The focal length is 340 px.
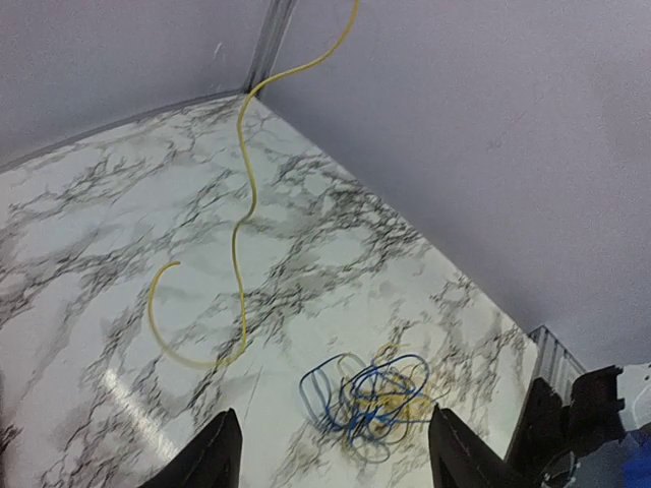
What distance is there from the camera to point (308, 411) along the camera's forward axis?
0.988 feet

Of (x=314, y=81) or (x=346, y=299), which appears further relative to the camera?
(x=314, y=81)

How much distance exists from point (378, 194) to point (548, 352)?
412 millimetres

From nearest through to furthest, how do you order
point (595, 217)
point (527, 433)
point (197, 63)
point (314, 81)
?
point (527, 433) < point (595, 217) < point (197, 63) < point (314, 81)

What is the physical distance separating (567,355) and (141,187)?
0.726 meters

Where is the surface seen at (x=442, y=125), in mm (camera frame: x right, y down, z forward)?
(169, -191, 482)

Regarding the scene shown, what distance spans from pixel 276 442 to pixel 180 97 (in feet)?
1.833

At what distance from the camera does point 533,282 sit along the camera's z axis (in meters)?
0.501

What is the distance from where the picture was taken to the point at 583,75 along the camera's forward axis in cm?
32.3

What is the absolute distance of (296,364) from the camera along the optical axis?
327mm

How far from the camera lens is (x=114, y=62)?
1.237 ft

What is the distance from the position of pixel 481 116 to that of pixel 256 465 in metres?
0.509

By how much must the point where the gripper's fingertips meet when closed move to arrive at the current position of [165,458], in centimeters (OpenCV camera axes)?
(-13.9, 11.9, 13.4)

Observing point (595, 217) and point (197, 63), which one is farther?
point (197, 63)

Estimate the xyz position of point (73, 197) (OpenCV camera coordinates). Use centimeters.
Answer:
(-31.3, -6.5, 33.3)

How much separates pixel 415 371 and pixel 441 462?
311 millimetres

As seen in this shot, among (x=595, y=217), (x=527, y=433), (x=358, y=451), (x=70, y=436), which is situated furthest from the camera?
(x=595, y=217)

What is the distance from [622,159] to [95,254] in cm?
65.5

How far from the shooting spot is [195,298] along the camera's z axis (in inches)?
12.93

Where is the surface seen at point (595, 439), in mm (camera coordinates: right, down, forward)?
(288, 206, 258)

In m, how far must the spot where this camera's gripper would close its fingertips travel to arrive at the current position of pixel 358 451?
0.244

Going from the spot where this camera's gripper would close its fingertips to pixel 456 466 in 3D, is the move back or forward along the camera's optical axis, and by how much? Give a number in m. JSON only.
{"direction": "back", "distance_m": 0.024}

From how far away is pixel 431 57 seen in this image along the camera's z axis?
43.9 cm

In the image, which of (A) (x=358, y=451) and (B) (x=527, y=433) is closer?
(A) (x=358, y=451)

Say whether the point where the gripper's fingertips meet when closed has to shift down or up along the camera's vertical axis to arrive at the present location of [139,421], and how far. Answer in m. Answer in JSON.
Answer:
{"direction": "down", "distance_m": 0.092}

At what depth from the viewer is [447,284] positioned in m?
0.484

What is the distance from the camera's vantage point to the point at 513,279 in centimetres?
52.1
